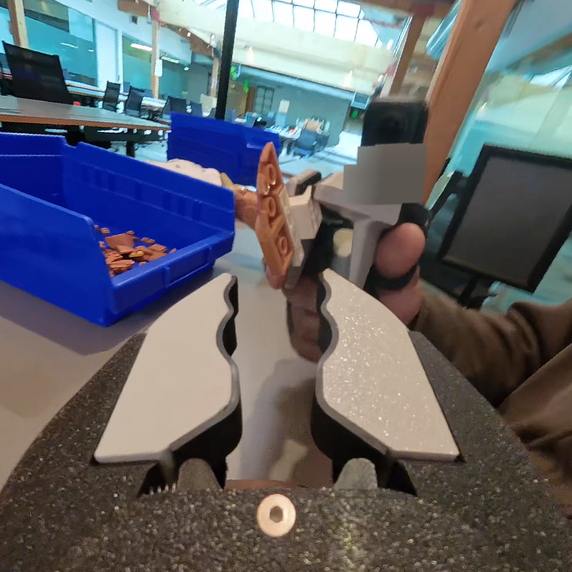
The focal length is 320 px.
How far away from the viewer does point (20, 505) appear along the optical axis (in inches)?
2.03

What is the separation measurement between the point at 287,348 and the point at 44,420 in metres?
0.195

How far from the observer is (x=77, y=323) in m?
0.271

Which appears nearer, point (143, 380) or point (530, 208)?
point (143, 380)

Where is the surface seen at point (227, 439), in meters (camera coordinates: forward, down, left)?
(0.072, 0.036, 0.014)

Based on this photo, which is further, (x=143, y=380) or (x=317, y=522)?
(x=143, y=380)

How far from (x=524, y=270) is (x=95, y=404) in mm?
981

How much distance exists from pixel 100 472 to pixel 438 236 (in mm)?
1803

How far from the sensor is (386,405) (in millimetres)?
71

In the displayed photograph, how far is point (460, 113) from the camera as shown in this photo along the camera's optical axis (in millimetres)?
1525

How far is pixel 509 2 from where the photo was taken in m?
1.356

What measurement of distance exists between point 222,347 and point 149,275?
21.4 cm

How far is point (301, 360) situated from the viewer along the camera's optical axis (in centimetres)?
30.0

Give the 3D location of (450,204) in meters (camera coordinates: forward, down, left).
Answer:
(1.638, -0.403, -0.824)

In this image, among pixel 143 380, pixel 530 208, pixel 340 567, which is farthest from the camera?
pixel 530 208

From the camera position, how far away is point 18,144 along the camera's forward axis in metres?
0.405

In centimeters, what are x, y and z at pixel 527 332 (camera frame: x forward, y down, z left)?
(34.7, 5.2, -26.0)

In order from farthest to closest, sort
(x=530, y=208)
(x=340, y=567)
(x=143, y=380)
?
(x=530, y=208)
(x=143, y=380)
(x=340, y=567)

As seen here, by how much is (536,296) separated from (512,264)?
10.139 feet

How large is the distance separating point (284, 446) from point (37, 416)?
0.157 m

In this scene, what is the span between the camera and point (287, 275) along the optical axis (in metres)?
0.175

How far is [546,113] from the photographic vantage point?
328.4 cm
